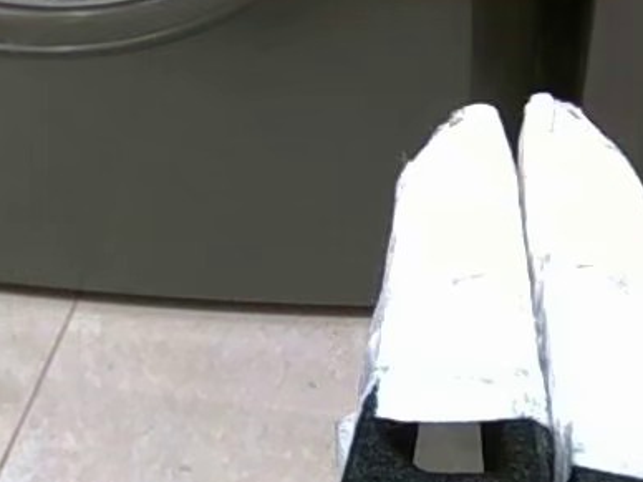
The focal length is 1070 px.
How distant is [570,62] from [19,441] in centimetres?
51.5

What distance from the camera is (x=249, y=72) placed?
0.721m

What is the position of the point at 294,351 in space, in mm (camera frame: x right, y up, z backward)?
(-20, -90, -903)

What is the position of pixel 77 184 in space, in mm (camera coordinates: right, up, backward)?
(-182, 44, -835)

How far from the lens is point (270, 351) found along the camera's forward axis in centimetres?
90.6

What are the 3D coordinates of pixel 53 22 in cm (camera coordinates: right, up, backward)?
(-17.5, 14.6, -72.4)

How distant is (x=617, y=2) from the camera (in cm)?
62.5

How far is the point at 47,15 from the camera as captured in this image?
0.725 metres

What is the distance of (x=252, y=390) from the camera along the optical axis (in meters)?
0.884

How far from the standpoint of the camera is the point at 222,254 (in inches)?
34.36

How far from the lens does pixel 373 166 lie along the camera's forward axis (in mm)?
774

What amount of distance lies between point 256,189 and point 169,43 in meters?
0.143

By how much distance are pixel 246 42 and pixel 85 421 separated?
35.1cm

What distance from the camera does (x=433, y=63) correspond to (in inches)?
27.43

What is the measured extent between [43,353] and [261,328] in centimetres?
18.0

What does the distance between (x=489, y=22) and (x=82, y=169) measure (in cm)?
33.2

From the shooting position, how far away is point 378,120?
2.430ft
